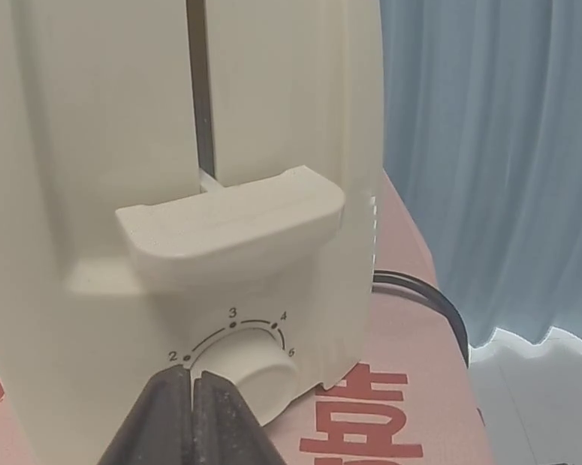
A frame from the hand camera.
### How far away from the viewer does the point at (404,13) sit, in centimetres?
approx. 78.1 centimetres

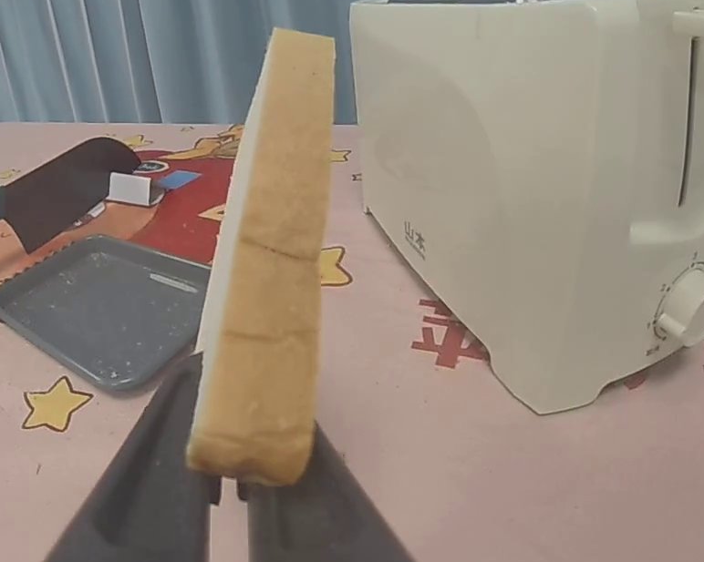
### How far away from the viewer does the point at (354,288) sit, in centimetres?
approx. 29.8 centimetres

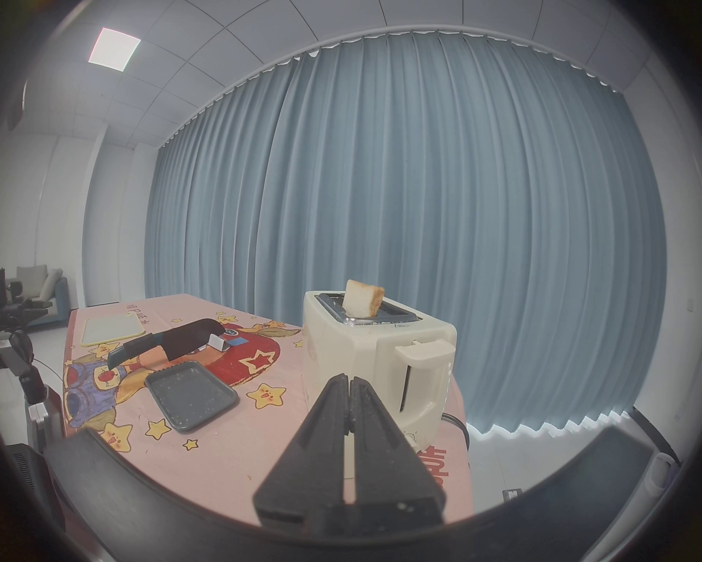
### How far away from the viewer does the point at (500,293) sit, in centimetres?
approx. 78.9 centimetres

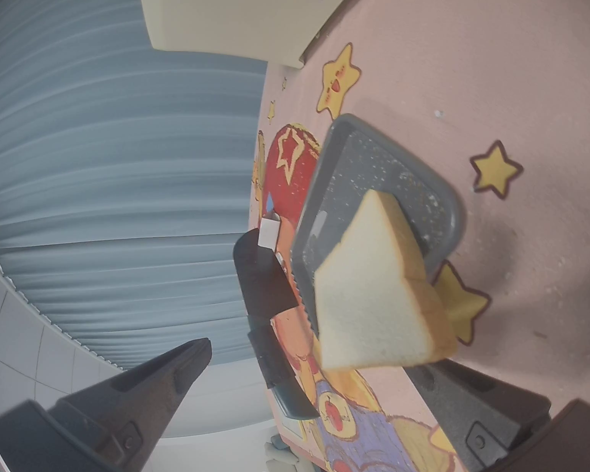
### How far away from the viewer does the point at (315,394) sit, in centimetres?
approx. 21.1 centimetres

